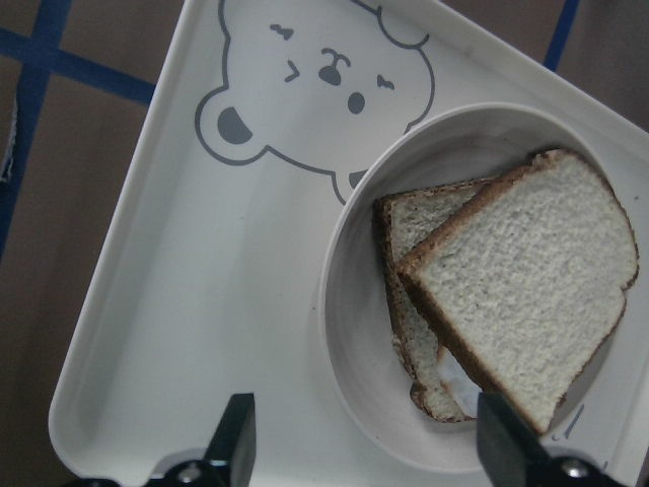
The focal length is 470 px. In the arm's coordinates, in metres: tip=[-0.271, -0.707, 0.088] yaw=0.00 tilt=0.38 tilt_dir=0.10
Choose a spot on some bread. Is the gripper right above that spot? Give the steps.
Bread: pixel (519, 279)
Where the gripper would land: (292, 349)
Offset right in the picture ≈ 0.104 m
Offset up in the picture ≈ 0.033 m
Picture right, in the arm's axes = (cos(yaw), sin(yaw)) = (cos(0.00), sin(0.00)) = (1.000, 0.000)
Picture up, in the arm's axes = (-sin(yaw), cos(yaw)) = (0.000, 1.000)
Move = offset right · picture right + offset up · picture up = 0.104 · (1.000, 0.000) + 0.033 · (0.000, 1.000) = (0.104, 0.033) m
Goal = tip + move = (-0.271, -0.707) + (0.104, 0.033) = (-0.167, -0.674) m
Distance to move = √(0.104² + 0.033²) = 0.109 m
Lined up (within 0.02 m)? 0.109 ≥ 0.02, so no
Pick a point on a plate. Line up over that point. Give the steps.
Plate: pixel (477, 141)
Where the gripper would land: (292, 349)
Offset right in the picture ≈ 0.100 m
Offset up in the picture ≈ 0.103 m
Picture right, in the arm's axes = (cos(yaw), sin(yaw)) = (cos(0.00), sin(0.00)) = (1.000, 0.000)
Picture up, in the arm's axes = (-sin(yaw), cos(yaw)) = (0.000, 1.000)
Move = offset right · picture right + offset up · picture up = 0.100 · (1.000, 0.000) + 0.103 · (0.000, 1.000) = (0.100, 0.103) m
Goal = tip + move = (-0.271, -0.707) + (0.100, 0.103) = (-0.171, -0.604) m
Distance to move = √(0.100² + 0.103²) = 0.144 m
Lined up before moving (within 0.02 m)? 0.144 ≥ 0.02, so no
